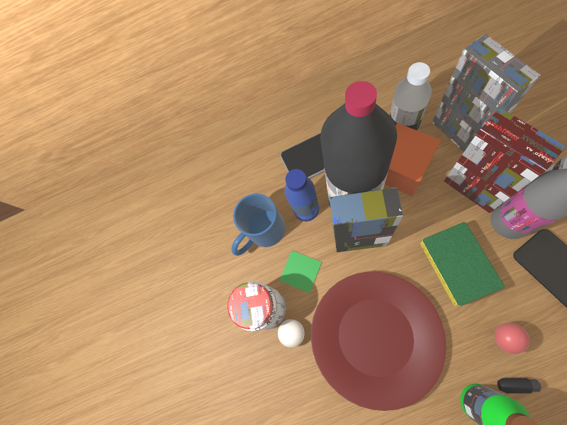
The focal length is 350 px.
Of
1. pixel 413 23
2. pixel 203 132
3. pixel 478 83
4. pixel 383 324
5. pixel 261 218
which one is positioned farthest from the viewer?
pixel 413 23

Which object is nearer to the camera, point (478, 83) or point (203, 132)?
point (478, 83)

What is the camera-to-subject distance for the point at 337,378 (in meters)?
0.534

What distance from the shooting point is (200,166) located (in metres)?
0.701

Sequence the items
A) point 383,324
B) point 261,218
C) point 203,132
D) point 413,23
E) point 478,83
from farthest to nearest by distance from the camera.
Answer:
point 413,23 → point 203,132 → point 261,218 → point 383,324 → point 478,83

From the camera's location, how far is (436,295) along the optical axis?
55.8 cm

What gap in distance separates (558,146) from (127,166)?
0.728 m

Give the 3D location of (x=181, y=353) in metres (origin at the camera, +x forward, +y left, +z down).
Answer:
(0.598, 0.176, 0.243)

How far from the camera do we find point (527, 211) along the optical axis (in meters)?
0.470

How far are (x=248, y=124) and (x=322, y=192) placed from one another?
0.215 meters

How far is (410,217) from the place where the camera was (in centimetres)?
60.1

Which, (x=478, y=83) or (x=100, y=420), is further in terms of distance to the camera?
(x=100, y=420)

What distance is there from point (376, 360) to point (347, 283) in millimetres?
123

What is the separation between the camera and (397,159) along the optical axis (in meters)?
0.564

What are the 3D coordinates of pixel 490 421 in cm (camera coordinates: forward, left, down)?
(41.1, -24.4, 24.6)

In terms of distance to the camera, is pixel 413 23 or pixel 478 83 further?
pixel 413 23

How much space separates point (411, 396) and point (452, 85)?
470 millimetres

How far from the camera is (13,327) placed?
2.184 ft

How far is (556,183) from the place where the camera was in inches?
16.39

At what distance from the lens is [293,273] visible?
604mm

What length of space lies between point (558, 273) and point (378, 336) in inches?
11.32

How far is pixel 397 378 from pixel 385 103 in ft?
1.590

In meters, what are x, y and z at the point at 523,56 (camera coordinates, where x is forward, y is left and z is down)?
(0.654, -0.450, -0.293)
